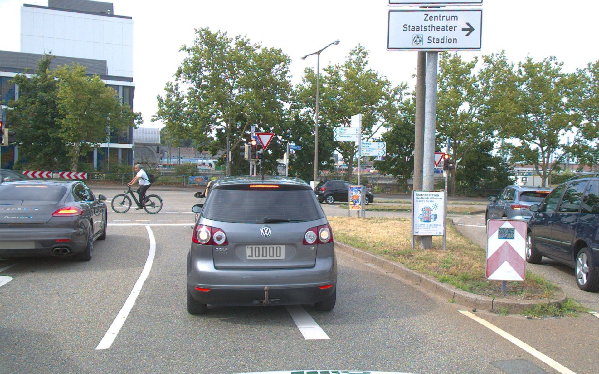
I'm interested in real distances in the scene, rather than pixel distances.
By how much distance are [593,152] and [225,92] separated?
4746 centimetres

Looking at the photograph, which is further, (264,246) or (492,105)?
(492,105)

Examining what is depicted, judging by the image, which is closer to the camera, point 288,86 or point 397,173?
point 288,86

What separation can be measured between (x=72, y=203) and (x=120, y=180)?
3490 centimetres

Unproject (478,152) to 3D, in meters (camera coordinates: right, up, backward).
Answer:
(18.91, 3.28, -54.74)

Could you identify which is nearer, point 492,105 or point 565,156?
point 492,105

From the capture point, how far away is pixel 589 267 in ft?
25.0

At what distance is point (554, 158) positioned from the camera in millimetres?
57114

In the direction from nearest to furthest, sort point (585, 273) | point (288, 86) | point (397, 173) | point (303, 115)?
point (585, 273)
point (288, 86)
point (303, 115)
point (397, 173)

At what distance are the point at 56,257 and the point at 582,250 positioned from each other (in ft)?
28.0

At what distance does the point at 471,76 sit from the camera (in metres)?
54.7

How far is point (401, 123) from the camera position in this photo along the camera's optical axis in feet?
172

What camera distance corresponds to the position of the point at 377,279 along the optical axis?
7967 mm

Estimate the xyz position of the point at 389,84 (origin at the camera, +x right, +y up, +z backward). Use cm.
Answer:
(789, 882, -4677)

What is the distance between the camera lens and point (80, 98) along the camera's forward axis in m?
37.7

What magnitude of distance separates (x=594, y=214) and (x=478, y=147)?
4945 cm

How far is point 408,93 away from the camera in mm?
51593

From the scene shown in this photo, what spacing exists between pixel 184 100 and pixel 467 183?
32086mm

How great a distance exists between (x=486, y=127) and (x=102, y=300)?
162 feet

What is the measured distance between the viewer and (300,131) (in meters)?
46.5

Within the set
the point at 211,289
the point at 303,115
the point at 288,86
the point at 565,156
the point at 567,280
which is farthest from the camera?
the point at 565,156

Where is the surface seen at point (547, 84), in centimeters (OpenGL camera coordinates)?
(2599, 1016, -5384)

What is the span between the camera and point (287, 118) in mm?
46420
